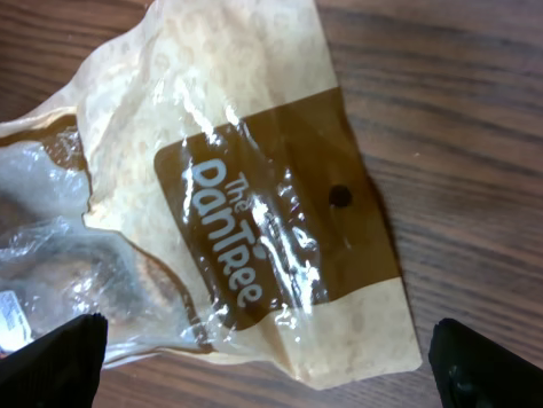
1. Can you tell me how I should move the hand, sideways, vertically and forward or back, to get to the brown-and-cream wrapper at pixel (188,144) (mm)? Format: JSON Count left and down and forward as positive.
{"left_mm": 28, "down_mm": -36, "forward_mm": 50}
